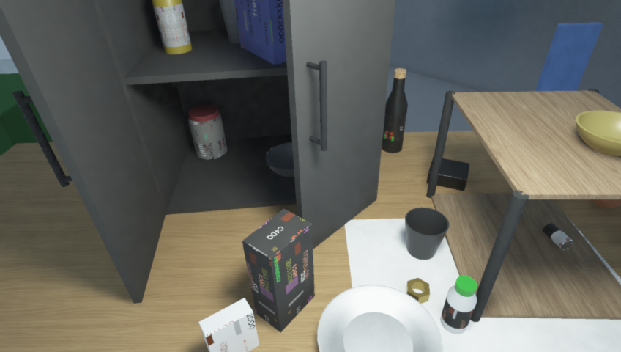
Q1. Calculate the distance from the box seen at column 452, row 174 to the nut seen at column 420, row 287. Round it.
A1. From the box seen at column 452, row 174 to the nut seen at column 420, row 287 it is 34 cm.

Q2. How distant is the battery seen at column 557, row 236 from the spot at column 616, row 338? Round it.
A2. The spot at column 616, row 338 and the battery seen at column 557, row 236 are 20 cm apart.

Q3. How far away does the nut seen at column 420, row 287 sit from the point where this was shot? Round it.
A3. The nut seen at column 420, row 287 sits 67 cm from the camera.

Q4. How far into the scene is the battery seen at column 557, row 236, counting from the camera? Round it.
A4. The camera sees the battery seen at column 557, row 236 at a depth of 73 cm.

Q5. Guess how far the box seen at column 452, row 174 is from the lens. Round it.
A5. From the lens, the box seen at column 452, row 174 is about 90 cm away.

Q6. Need depth of the spot at column 169, row 22 from the camera. Round it.
A6. The distance between the camera and the spot at column 169, row 22 comes out to 75 cm.

Q7. closer to camera: the spot at column 418, row 350 or the spot at column 277, row 80?
A7. Looking at the spot at column 418, row 350 and the spot at column 277, row 80, the camera sits closer to the spot at column 418, row 350.

Q8. From where the camera stands, is the spot at column 354, row 20 or the spot at column 277, row 28 closer?
A8. Between the spot at column 354, row 20 and the spot at column 277, row 28, the one that comes first in depth is the spot at column 354, row 20.

